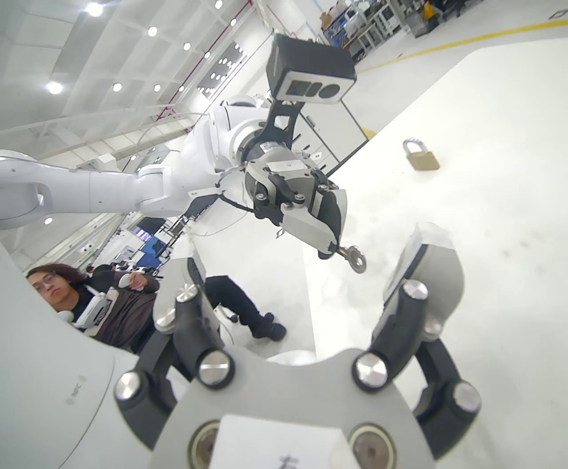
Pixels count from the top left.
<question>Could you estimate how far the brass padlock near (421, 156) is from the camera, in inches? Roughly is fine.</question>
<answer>around 13 in</answer>
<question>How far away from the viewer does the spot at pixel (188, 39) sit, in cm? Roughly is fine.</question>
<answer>around 469 cm</answer>
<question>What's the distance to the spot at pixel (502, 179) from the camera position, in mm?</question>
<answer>around 234 mm</answer>
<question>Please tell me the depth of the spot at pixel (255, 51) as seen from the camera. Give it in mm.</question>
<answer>around 5428 mm</answer>
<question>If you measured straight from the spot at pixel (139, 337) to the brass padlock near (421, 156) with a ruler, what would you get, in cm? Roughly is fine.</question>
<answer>around 159 cm</answer>
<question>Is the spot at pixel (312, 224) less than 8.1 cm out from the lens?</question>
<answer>no</answer>
